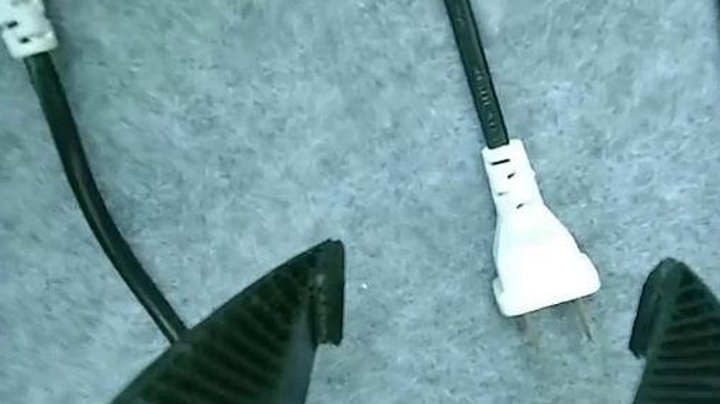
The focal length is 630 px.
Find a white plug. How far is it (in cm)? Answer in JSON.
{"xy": [544, 272], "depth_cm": 14.8}
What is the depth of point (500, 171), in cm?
14.7
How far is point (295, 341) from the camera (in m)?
0.101
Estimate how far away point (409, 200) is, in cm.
15.8
